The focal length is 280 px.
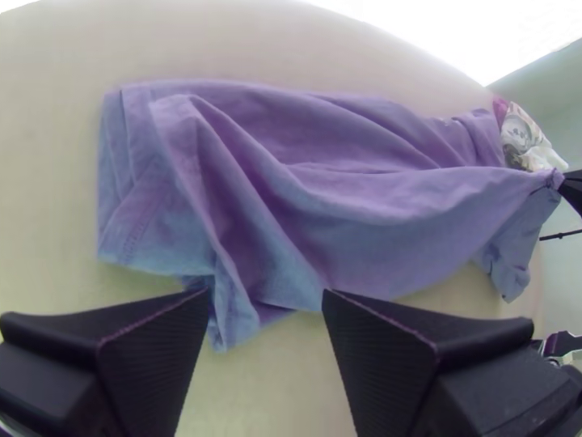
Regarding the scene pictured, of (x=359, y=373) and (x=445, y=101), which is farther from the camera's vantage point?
(x=445, y=101)

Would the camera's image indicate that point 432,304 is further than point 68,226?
Yes

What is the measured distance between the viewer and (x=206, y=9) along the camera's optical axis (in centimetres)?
22.0

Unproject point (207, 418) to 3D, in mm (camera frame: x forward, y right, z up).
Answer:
(157, -57, -145)

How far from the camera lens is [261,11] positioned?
0.250m

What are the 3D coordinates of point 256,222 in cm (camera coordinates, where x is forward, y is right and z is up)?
(15.7, -1.9, -0.2)

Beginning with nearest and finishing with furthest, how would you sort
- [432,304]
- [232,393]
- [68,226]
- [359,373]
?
[359,373] → [68,226] → [232,393] → [432,304]

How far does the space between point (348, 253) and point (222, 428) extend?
165 millimetres

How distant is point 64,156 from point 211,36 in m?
0.171

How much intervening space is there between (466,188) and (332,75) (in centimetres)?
18.1

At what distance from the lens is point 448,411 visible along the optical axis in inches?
1.39

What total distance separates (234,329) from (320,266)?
74mm

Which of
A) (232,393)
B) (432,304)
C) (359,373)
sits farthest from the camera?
(432,304)

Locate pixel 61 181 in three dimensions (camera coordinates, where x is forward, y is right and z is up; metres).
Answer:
(0.142, -0.157, 0.027)

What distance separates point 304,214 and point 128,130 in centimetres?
12.9

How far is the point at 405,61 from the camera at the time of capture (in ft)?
1.173

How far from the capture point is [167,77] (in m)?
0.190

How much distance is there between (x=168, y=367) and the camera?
6.2 centimetres

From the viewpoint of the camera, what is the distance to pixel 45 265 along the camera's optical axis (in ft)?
0.423

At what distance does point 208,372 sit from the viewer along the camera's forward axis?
0.166m

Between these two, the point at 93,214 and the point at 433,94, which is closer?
the point at 93,214

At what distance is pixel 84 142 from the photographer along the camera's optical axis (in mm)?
154

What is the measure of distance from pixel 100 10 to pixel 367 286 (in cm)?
36.4
